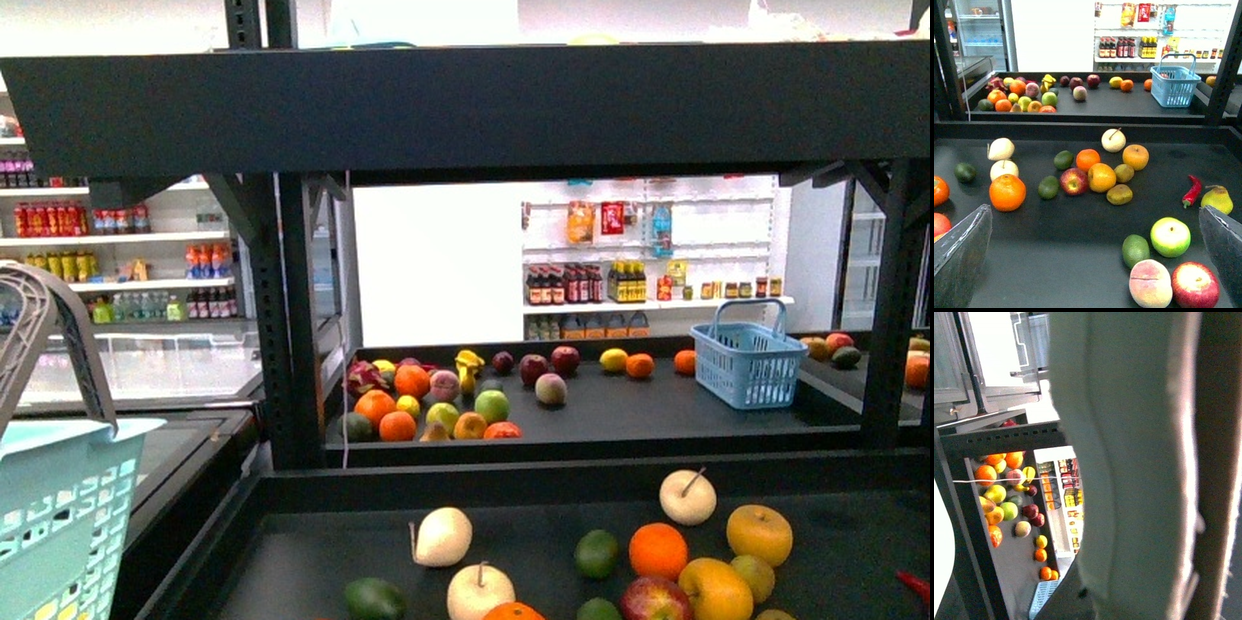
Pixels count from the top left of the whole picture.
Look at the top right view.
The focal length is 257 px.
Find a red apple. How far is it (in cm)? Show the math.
Location: (1074, 181)
Opposite edges: (1069, 168), (1078, 194)
Apparent span = √((1078 - 1069)² + (194 - 168)²) = 28 px
Real span ≈ 7.9 cm
Distance from the camera = focal length · real span / apparent span = 257 · 7.9 / 28 = 72.5 cm
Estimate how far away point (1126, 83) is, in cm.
167.4
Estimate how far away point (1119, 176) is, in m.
0.79
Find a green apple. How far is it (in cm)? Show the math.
Location: (1170, 237)
Opposite edges: (1150, 237), (1190, 237)
Apparent span = 1190 - 1150 = 40 px
Real span ≈ 8.4 cm
Distance from the camera = focal length · real span / apparent span = 257 · 8.4 / 40 = 54.0 cm
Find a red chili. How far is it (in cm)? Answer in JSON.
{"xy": [1192, 190], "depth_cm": 73.1}
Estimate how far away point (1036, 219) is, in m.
0.66
